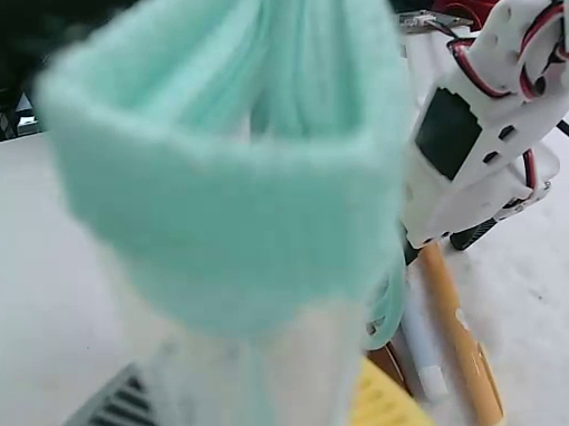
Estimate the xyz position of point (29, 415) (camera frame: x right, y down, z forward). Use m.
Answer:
(-0.124, 0.099, 0.245)

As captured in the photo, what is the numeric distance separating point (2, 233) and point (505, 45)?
326 millimetres

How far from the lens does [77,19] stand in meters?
0.52

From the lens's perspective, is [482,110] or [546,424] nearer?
[482,110]

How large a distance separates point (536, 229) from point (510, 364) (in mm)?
104

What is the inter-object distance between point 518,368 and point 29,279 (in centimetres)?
28.2

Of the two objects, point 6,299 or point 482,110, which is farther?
point 6,299

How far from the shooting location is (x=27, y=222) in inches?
13.81

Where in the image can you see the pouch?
(241,180)

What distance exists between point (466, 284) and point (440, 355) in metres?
0.05

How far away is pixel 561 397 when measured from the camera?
238 mm

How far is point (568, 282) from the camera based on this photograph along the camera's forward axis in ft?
0.94

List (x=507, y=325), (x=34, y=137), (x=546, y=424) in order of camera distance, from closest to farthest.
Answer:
(x=546, y=424) → (x=507, y=325) → (x=34, y=137)

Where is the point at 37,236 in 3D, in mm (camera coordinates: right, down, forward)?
(-168, 16, 339)

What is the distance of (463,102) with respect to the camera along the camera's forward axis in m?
0.20

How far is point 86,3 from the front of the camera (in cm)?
50.2

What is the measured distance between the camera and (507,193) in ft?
0.77

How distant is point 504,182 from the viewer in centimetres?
23.0
